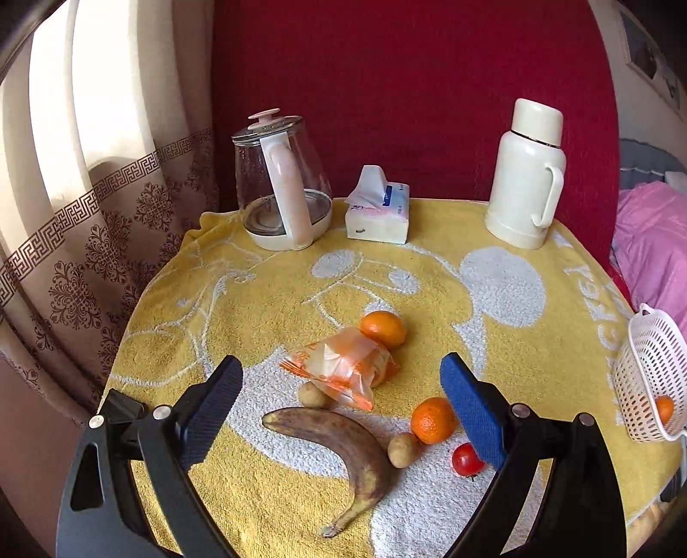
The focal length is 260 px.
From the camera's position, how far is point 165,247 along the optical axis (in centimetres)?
61.4

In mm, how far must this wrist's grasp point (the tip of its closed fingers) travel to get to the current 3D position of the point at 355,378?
67

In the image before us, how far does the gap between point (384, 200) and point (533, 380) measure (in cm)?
32.0

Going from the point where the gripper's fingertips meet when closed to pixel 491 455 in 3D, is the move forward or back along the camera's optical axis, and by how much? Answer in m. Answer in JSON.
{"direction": "back", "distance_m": 0.071}

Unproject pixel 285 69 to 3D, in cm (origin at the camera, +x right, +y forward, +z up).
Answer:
(-19.3, 68.2, 74.1)

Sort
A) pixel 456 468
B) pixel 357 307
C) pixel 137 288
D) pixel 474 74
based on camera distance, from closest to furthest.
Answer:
pixel 456 468, pixel 357 307, pixel 137 288, pixel 474 74

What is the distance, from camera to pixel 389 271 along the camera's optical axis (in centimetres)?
33.6

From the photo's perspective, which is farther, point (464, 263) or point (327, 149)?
point (327, 149)

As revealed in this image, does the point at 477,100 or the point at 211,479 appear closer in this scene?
the point at 211,479

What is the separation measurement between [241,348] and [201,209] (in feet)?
2.296

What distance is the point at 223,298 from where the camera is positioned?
31.4 centimetres

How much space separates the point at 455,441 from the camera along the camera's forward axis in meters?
0.179

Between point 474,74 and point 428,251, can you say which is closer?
point 428,251

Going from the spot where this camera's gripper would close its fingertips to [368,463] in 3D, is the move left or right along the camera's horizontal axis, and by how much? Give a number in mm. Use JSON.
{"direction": "right", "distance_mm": 20}

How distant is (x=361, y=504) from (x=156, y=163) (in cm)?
77.2

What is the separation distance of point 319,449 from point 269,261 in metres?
0.270

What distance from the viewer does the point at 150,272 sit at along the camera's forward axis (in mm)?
608

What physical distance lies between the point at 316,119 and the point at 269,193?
615 mm

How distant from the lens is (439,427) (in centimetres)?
16.6

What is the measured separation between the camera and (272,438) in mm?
195

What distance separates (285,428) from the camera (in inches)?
7.31

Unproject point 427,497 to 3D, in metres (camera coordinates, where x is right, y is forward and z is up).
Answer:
(0.067, 0.147, -0.166)

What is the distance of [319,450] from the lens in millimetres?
186

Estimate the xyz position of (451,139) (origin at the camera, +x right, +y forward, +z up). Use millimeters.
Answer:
(370, 739, 482)

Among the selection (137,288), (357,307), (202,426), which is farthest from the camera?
(137,288)

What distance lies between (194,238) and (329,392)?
388 mm

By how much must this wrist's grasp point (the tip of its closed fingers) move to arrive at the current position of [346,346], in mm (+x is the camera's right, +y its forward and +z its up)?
(5, 74, -15)
